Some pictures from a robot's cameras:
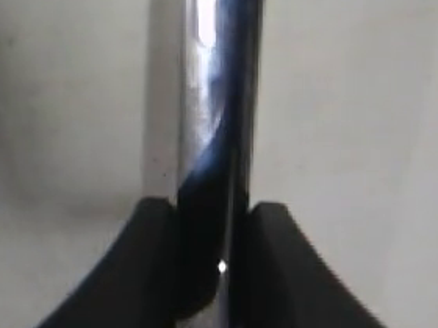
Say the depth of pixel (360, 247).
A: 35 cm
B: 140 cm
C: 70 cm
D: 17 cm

D

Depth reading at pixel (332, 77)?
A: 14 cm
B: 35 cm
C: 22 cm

A

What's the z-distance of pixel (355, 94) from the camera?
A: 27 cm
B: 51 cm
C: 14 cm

C

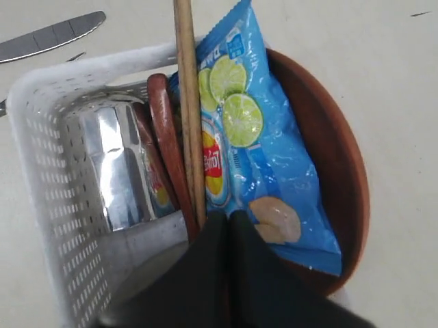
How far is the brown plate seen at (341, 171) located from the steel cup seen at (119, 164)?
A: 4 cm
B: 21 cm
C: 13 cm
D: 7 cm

C

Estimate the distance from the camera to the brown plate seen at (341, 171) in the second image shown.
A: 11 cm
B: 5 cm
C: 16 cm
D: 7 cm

C

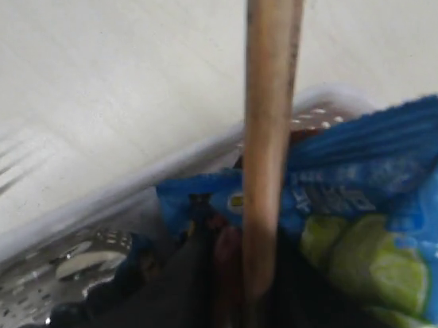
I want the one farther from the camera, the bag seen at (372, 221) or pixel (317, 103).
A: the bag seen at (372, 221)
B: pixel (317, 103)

B

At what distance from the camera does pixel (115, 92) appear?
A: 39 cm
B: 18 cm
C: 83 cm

B

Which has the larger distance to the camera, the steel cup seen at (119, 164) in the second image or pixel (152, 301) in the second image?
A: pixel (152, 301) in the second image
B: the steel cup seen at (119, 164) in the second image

B

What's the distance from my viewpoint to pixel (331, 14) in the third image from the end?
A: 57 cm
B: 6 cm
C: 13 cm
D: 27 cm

C

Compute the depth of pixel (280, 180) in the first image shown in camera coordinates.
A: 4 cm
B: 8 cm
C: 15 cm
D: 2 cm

C

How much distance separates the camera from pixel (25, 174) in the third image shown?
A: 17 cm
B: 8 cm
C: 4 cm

A

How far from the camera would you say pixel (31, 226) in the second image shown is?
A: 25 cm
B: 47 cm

A

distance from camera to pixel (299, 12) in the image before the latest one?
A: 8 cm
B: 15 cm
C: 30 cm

C

